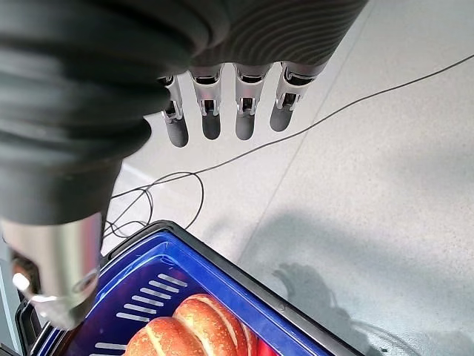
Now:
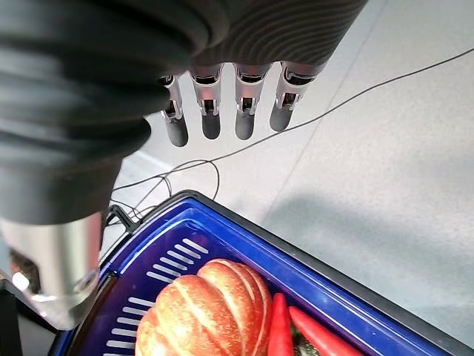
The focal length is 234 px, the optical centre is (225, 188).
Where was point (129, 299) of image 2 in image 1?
[97, 345]
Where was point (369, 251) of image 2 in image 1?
[358, 272]
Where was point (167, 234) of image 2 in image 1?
[140, 270]
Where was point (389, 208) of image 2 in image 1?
[377, 227]
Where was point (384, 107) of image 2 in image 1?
[370, 122]
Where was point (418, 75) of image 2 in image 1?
[401, 89]
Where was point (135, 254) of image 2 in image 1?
[101, 295]
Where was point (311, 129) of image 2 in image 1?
[297, 142]
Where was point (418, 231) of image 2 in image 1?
[407, 252]
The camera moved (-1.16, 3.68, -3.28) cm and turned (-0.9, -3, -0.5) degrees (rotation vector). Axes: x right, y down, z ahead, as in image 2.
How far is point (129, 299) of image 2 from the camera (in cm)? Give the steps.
In image 1: (97, 345)
Lens distortion: small
Without the rotation = (97, 345) rotated by (0.9, 3, 0.5) degrees = (112, 335)
Disparity in y = 335 - 299 = 36 px
Pixels from centre = 335 - 188 = 147 px
Depth = (focal length * move down - pixels from centre * move ahead) / disparity = (234 * 3.68 - 147 * (-3.28)) / 36 = (861.12 - (-482.16)) / 36 = 1343.28 / 36 = 37.3 cm
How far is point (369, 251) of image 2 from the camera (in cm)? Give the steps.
In image 1: (358, 272)
Lens distortion: small
Without the rotation = (358, 272) rotated by (0.9, 3, 0.5) degrees = (373, 272)
Disparity in y = 272 - 251 = 21 px
Pixels from centre = 272 - 188 = 84 px
Depth = (focal length * move down - pixels from centre * move ahead) / disparity = (234 * 3.68 - 84 * (-3.28)) / 21 = (861.12 - (-275.52)) / 21 = 1136.64 / 21 = 54.1 cm
